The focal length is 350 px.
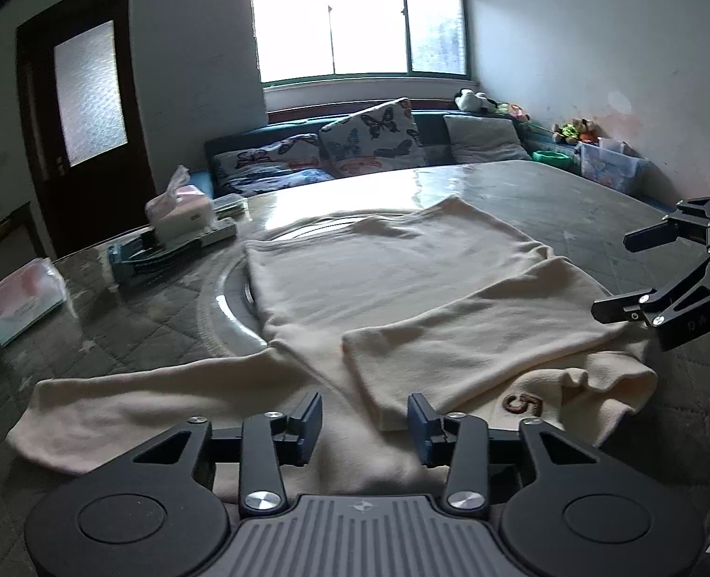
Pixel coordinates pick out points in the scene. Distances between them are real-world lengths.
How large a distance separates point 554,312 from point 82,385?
36.2 centimetres

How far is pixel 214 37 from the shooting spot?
1.577 metres

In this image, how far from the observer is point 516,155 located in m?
2.112

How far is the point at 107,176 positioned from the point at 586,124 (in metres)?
3.286

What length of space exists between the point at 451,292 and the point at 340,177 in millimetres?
1790

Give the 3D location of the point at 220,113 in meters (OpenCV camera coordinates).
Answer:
(-0.812, -1.073, 1.808)

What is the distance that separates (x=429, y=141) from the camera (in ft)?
7.153

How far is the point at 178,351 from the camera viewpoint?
24.1cm

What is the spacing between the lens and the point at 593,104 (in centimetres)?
177.7

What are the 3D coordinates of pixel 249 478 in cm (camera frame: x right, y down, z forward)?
(-2.3, 4.1, 6.5)

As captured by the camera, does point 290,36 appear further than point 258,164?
Yes

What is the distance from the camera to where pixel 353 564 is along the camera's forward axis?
4.1cm

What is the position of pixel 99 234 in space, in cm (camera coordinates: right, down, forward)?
(-176.2, -41.4, 191.3)

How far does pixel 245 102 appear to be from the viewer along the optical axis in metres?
1.851

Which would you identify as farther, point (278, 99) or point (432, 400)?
point (278, 99)

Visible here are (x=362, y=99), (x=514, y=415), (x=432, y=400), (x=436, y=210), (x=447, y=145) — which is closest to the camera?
(x=514, y=415)

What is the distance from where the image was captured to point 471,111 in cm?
229.5

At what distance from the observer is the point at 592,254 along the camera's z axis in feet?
1.061

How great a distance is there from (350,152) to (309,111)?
22.30 inches

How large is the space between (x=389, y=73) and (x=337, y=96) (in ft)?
2.010

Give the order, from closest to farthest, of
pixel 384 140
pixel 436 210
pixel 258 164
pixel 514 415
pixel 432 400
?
pixel 514 415, pixel 432 400, pixel 436 210, pixel 258 164, pixel 384 140

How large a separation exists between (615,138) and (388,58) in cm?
200.1
